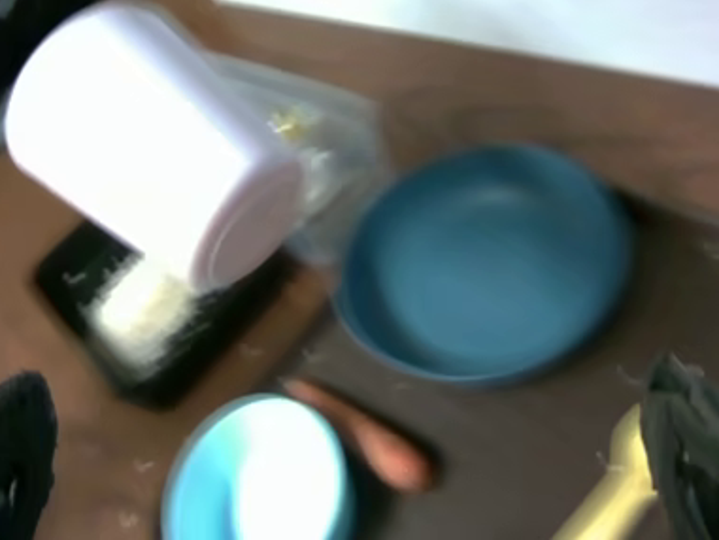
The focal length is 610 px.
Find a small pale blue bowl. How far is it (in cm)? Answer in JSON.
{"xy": [259, 480], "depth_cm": 42.8}
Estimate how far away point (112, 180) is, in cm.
21.5
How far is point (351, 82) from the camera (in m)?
0.72
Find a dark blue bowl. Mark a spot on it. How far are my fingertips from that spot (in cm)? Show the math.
Where the fingertips would meet: pixel (334, 422), depth ≈ 9.5 cm
Dark blue bowl: pixel (489, 248), depth ≈ 48.1 cm
Forward = object depth - fingertip depth = 48.1 - 9.5 = 38.6 cm
Right of the fingertips ≈ 12.1 cm
Down from the fingertips ≈ 0.5 cm
Total distance = √(forward² + right² + down²) = √(38.6² + 12.1² + 0.5²) = 40.5 cm
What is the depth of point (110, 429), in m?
0.52
